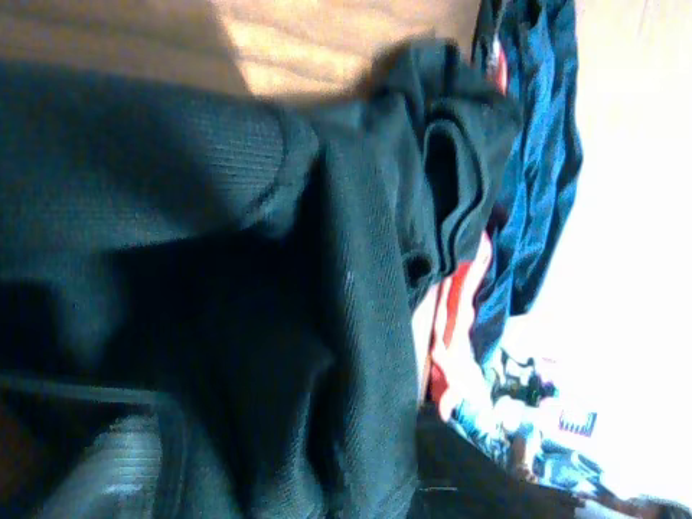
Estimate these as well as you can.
Q: Give me the side offset to the dark cloth near 92,229, measured from the fingertips. Measure in m.
A: 0.030 m left.
Q: please estimate depth for the dark cloth near 92,229
Measure in m.
A: Roughly 0.078 m.
